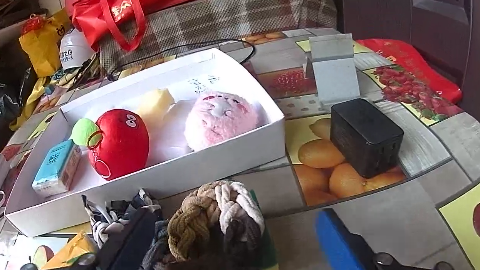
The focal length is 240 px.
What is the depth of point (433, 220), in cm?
12.4
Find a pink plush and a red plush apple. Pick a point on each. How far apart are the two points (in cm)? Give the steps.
Pink plush: at (220, 116), depth ≈ 20.1 cm
Red plush apple: at (119, 151), depth ≈ 18.8 cm
Offset across the image ≈ 9.2 cm
Depth offset = 20.1 - 18.8 = 1.3 cm
Straight-line distance = √(offset across the image² + depth offset²) = √(9.2² + 1.3²) = 9.3 cm
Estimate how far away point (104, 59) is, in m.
0.65
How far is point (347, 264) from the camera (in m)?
0.07
